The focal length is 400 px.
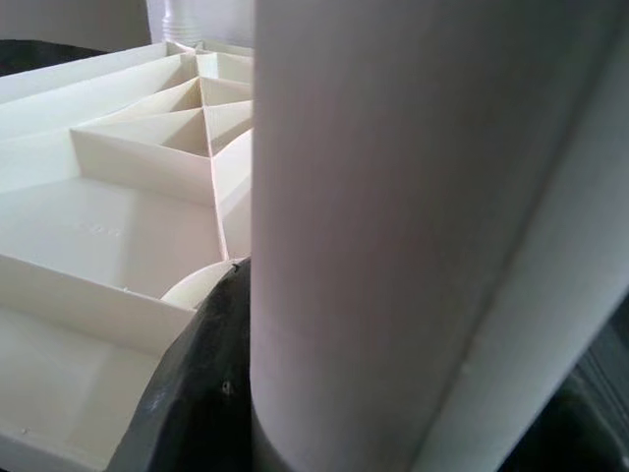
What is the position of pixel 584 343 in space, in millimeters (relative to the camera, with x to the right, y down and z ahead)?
(43, 18, 64)

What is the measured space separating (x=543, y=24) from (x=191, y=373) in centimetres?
6.0

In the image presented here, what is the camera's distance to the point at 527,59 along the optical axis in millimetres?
38

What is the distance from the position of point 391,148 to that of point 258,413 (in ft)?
0.14

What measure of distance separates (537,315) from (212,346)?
46mm

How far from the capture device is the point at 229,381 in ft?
0.19

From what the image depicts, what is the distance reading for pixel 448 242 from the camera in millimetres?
46

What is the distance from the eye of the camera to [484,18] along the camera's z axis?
0.04m

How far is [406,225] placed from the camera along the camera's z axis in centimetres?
4.7

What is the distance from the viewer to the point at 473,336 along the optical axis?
0.05 meters

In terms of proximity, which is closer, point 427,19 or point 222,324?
point 427,19

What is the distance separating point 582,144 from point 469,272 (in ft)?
0.06

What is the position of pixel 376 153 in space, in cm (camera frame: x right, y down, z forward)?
(0.7, -0.9, 4.5)

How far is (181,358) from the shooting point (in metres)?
0.06

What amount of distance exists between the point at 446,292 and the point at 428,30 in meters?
0.03

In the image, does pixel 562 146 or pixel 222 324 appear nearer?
pixel 562 146

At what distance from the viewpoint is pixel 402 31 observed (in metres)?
0.04

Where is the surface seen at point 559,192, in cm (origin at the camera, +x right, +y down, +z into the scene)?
(2.7, -0.4, 4.3)

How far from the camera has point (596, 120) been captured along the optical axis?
40mm
